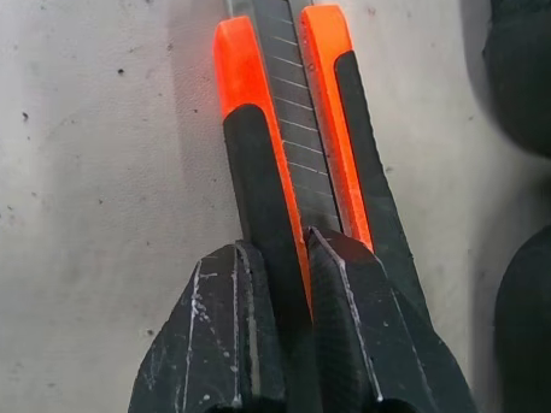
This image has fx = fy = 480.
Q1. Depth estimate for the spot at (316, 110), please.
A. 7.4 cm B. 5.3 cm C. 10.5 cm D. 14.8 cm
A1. C

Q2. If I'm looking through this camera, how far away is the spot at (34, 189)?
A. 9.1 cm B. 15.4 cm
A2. A

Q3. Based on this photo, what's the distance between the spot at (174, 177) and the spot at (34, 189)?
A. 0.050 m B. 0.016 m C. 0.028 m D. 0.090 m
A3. C

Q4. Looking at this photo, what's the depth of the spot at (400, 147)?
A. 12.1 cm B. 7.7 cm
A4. A

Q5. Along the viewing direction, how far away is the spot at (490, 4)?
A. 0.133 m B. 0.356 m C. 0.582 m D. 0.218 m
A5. A

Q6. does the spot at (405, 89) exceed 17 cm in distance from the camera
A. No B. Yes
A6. A

